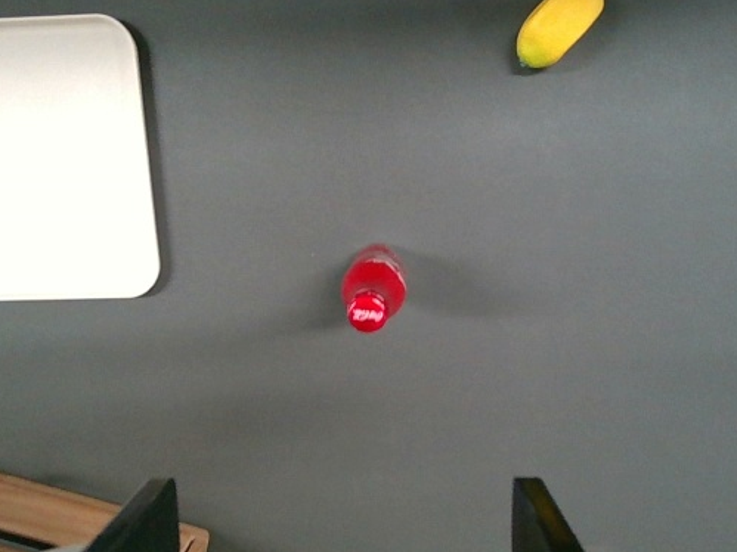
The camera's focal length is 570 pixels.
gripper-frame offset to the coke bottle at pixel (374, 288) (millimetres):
right by 8 / up by 25 / forward by 250
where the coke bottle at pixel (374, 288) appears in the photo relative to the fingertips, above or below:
above
